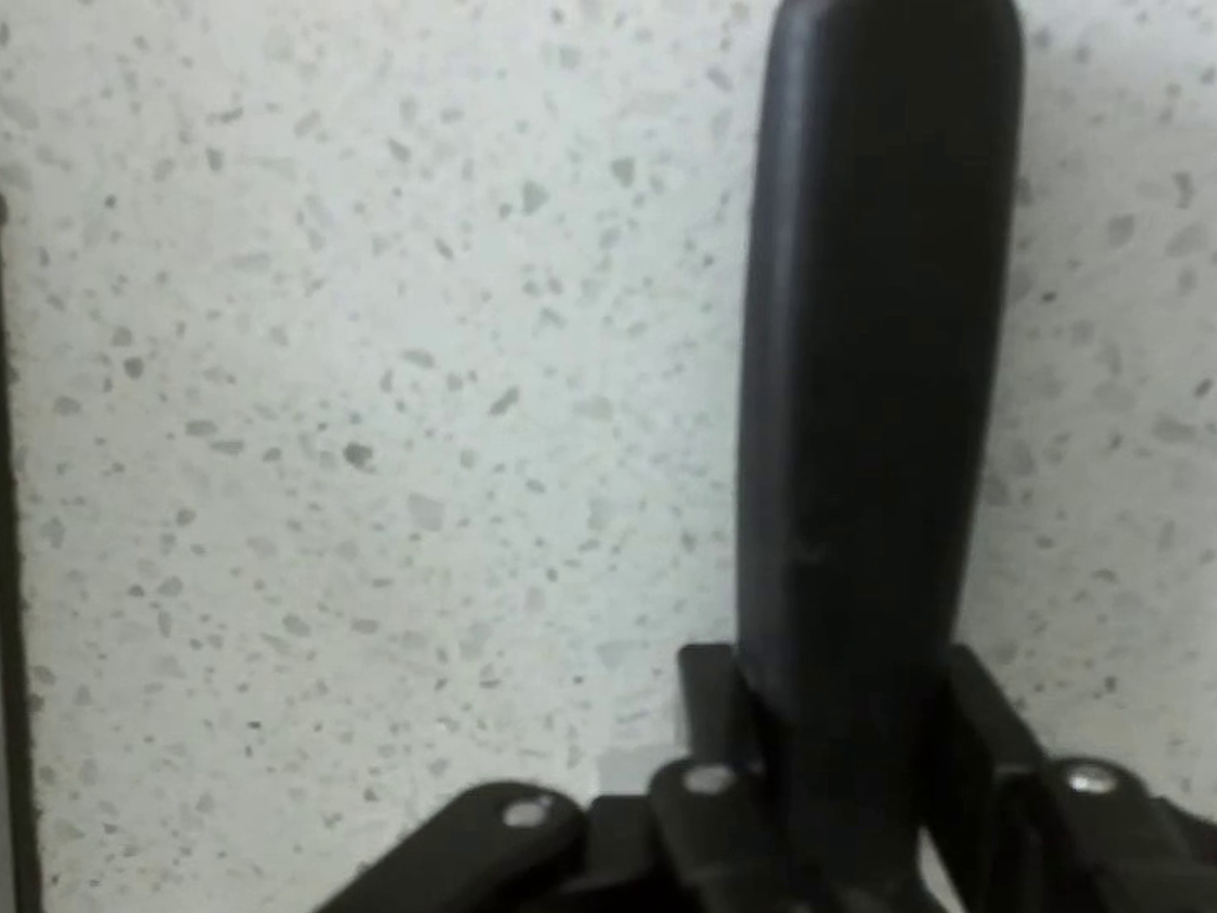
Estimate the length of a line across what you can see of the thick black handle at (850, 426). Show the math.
Physical size ≈ 2.7 cm
Opposite edges: (740, 416), (981, 439)
Apparent size = sqrt((981 - 740)^2 + (439 - 416)^2) = 242 px
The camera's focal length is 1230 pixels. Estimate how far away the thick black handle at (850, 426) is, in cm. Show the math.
Depth = focal length * physical size / apparent size = 1230 * 2.7 / 242 = 13.7 cm
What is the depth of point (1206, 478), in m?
0.16
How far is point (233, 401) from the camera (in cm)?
17.1
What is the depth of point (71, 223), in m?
0.17
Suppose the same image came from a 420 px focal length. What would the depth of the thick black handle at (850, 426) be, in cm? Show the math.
Depth = focal length * physical size / apparent size = 420 * 2.7 / 242 = 4.7 cm
